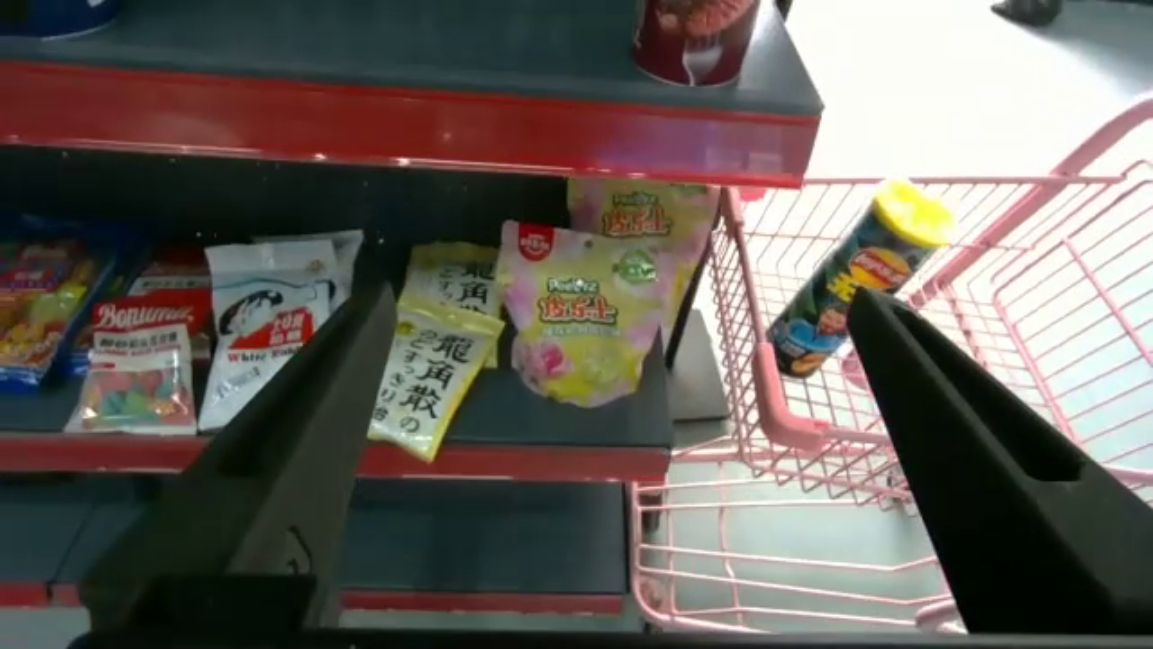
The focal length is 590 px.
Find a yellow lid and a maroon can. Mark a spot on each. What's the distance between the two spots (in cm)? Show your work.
Yellow lid: at (914, 215), depth ≈ 46.0 cm
Maroon can: at (694, 33), depth ≈ 30.0 cm
Difference across the image ≈ 21.3 cm
Depth difference = 46.0 - 30.0 = 16.0 cm
Total distance = √(difference across the image² + depth difference²) = √(21.3² + 16.0²) = 26.6 cm
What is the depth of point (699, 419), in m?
1.250
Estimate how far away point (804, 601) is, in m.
1.056
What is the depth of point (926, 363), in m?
0.093
